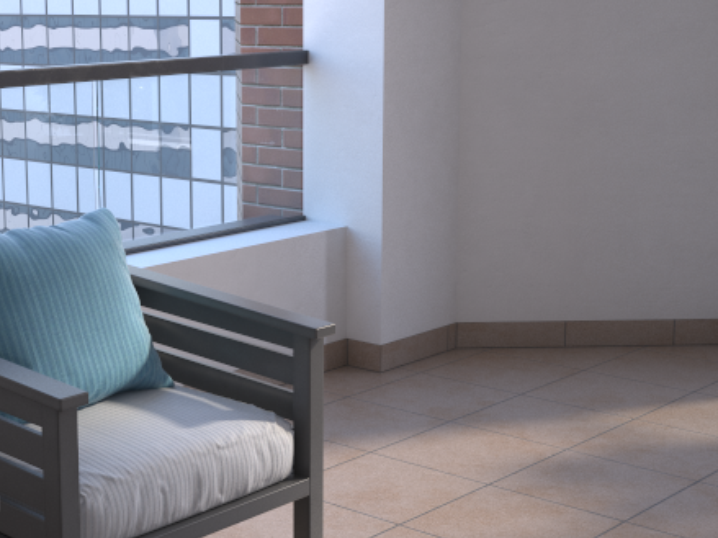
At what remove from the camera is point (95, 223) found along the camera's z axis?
3.34 metres

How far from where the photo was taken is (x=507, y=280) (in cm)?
539

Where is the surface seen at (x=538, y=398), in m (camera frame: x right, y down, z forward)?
(0.58, 0.42, 4.81)

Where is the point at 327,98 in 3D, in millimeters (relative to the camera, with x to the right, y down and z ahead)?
(-109, -589, 5030)

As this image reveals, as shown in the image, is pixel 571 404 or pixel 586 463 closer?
pixel 586 463

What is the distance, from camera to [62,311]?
10.3ft

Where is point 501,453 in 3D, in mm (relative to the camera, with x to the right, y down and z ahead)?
(402, 529, 4245)

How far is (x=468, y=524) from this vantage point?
3698 millimetres

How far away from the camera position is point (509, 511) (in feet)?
12.5

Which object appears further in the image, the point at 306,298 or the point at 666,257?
the point at 666,257

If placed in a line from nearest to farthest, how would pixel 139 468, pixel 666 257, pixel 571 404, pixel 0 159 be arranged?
1. pixel 139 468
2. pixel 0 159
3. pixel 571 404
4. pixel 666 257

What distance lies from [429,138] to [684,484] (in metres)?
1.63

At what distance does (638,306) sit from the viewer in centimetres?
547

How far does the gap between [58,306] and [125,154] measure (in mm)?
1409

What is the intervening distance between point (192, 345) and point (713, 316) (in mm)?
2627

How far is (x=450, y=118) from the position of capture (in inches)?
205

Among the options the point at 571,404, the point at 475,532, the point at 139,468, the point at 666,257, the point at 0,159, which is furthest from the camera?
the point at 666,257

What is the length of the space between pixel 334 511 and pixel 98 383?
2.86 ft

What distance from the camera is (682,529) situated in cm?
371

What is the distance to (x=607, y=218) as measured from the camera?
539 centimetres

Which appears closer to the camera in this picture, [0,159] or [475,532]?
[475,532]

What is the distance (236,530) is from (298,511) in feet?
1.16

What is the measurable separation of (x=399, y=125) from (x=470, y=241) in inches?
23.4
